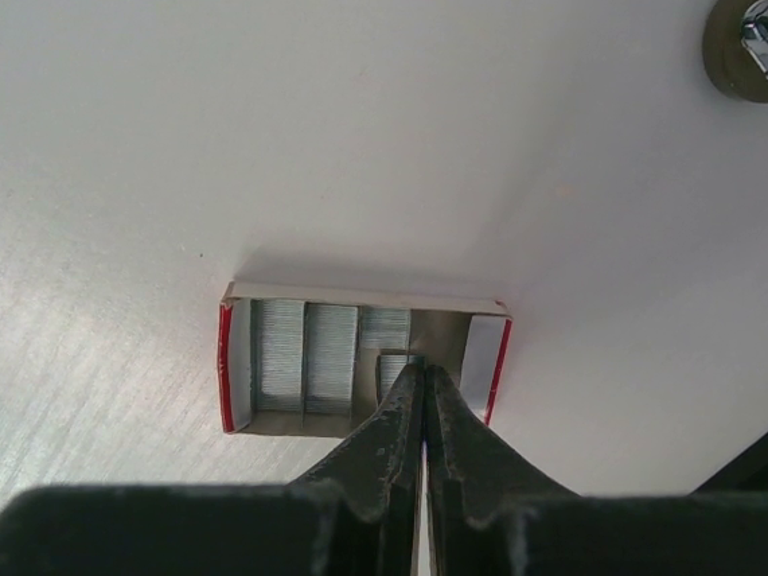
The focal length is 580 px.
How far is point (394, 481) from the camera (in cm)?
7.7
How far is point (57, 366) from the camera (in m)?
0.142
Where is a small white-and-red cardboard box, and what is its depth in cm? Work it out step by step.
Position in the image: (319, 345)
Edges: (218, 356), (500, 373)
Size in pixels = sqrt((500 - 218)^2 + (373 - 356)^2) = 283 px
Real size ≈ 6.9 cm
Distance from the camera = focal length * real size / size in pixels = 580 * 6.9 / 283 = 14.1 cm
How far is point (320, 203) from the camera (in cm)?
13.3
